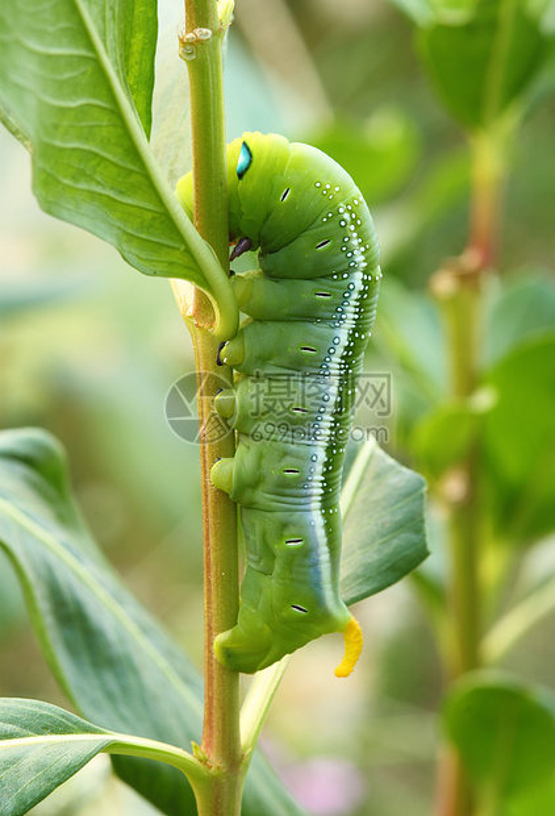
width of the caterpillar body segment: 17 millimeters
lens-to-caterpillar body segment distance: 173 millimeters
